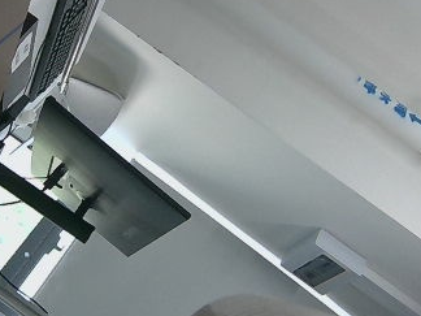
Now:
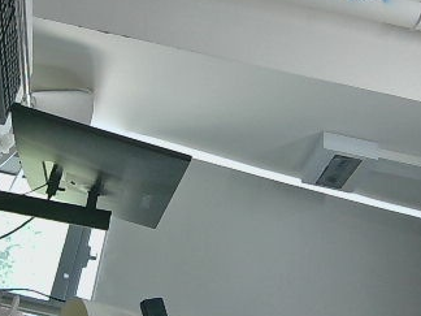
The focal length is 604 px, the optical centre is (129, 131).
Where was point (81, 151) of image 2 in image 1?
[90, 163]
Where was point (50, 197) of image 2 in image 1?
[45, 189]
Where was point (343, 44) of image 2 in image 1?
[374, 157]
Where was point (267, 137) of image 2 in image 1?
[266, 210]
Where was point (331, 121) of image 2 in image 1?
[333, 222]
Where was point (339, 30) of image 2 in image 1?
[376, 142]
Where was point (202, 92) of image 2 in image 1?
[224, 144]
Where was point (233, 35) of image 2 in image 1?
[275, 105]
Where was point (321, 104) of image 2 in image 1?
[330, 203]
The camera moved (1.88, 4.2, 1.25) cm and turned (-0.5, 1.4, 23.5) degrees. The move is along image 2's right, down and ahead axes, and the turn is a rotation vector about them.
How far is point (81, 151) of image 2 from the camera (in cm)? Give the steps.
Match in image 1: (90, 163)
Lens distortion: small
With the camera's turn undone = (90, 163) rotated by (0.5, -1.4, -23.5) degrees = (91, 174)
Disparity in y = 174 - 151 = 23 px
Pixels from centre = 174 - 131 = 43 px
Depth = (focal length * move down - pixels from centre * move ahead) / disparity = (604 * 4.2 - 43 * 1.25) / 23 = (2536.8 - 53.75) / 23 = 2483.05 / 23 = 108.0 cm
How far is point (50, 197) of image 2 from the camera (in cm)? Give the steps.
Match in image 1: (45, 189)
Lens distortion: small
With the camera's turn undone = (45, 189) rotated by (0.5, -1.4, -23.5) degrees = (60, 216)
Disparity in y = 216 - 197 = 19 px
Pixels from centre = 216 - 131 = 85 px
Depth = (focal length * move down - pixels from centre * move ahead) / disparity = (604 * 4.2 - 85 * 1.25) / 19 = (2536.8 - 106.25) / 19 = 2430.55 / 19 = 127.9 cm
